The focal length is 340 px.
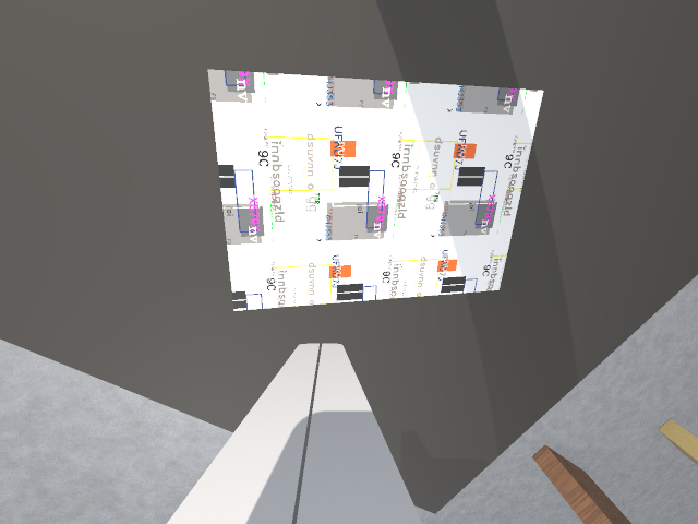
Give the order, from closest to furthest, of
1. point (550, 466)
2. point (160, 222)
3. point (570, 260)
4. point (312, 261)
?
point (160, 222) < point (312, 261) < point (570, 260) < point (550, 466)

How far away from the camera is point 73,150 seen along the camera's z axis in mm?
259

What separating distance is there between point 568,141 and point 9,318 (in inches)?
21.55

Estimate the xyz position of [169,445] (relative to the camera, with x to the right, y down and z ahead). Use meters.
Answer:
(-0.704, 0.721, 1.334)

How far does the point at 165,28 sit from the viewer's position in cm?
24.3

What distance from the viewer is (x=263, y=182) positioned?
29.7 cm

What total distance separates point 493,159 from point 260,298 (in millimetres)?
268

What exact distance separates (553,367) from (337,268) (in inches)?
13.83

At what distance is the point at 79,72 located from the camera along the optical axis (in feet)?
0.794

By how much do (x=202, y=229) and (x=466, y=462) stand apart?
496mm

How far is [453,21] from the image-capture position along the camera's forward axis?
281mm

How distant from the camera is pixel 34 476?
125.5 centimetres

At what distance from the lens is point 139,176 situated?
0.275 meters

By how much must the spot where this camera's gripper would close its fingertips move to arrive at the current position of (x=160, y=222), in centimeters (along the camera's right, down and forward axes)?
(-15.2, -6.2, 18.1)

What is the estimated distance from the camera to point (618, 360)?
5.699ft

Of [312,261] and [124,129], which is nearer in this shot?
[124,129]

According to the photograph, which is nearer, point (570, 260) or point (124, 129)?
point (124, 129)

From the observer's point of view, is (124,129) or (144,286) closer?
(124,129)

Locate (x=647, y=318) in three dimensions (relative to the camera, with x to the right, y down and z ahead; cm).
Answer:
(41.7, 7.9, 47.5)

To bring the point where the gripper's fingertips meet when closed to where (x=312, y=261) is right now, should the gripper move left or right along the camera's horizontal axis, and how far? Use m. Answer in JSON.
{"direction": "left", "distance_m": 0.027}

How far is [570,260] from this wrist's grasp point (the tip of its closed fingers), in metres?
0.404

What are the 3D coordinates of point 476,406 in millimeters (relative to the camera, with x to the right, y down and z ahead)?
(175, 199, 468)

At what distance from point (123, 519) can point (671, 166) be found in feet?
6.725

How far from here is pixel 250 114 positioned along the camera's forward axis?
27.5 cm

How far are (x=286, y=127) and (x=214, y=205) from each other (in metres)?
0.092

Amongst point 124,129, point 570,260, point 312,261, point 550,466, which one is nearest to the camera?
point 124,129

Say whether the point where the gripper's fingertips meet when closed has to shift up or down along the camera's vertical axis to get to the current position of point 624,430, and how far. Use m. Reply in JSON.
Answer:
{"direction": "down", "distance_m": 0.961}
